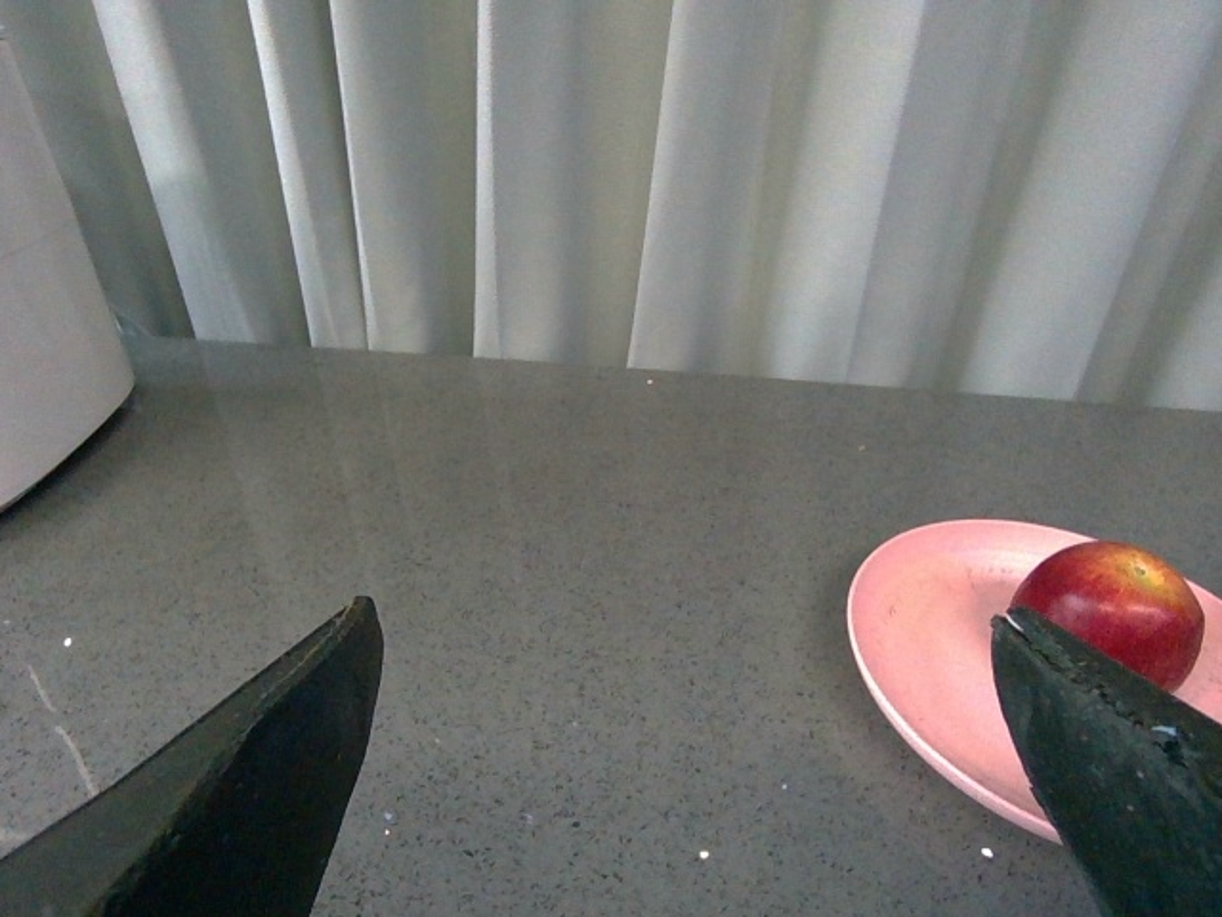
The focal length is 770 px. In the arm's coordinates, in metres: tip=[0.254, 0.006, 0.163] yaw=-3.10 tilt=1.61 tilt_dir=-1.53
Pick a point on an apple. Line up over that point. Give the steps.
Apple: at (1114, 593)
Spot straight below the gripper: below the picture
Error right in the picture ≈ 0.241 m
Error up in the picture ≈ 0.216 m
Picture right, in the arm's axes = (cos(yaw), sin(yaw)) = (cos(-3.10), sin(-3.10)) = (-0.999, -0.042)
Picture up, in the arm's axes = (-sin(yaw), cos(yaw)) = (0.042, -0.999)
Move = error right × picture right + error up × picture up = 0.241 × (-0.999, -0.042) + 0.216 × (0.042, -0.999) = (-0.232, -0.226) m
Goal = tip + move = (0.254, 0.006) + (-0.232, -0.226) = (0.022, -0.220) m
Length of the move = √((-0.232)² + (-0.226)²) = 0.324 m
Lined up already (within 0.02 m)? 0.324 ≥ 0.02, so no
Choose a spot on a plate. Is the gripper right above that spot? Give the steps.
Plate: at (927, 593)
Spot straight below the gripper: below the picture
Error right in the picture ≈ 0.188 m
Error up in the picture ≈ 0.287 m
Picture right, in the arm's axes = (cos(yaw), sin(yaw)) = (cos(-3.10), sin(-3.10)) = (-0.999, -0.042)
Picture up, in the arm's axes = (-sin(yaw), cos(yaw)) = (0.042, -0.999)
Move = error right × picture right + error up × picture up = 0.188 × (-0.999, -0.042) + 0.287 × (0.042, -0.999) = (-0.176, -0.295) m
Goal = tip + move = (0.254, 0.006) + (-0.176, -0.295) = (0.078, -0.289) m
Length of the move = √((-0.176)² + (-0.295)²) = 0.344 m
Lined up (within 0.02 m)? 0.344 ≥ 0.02, so no
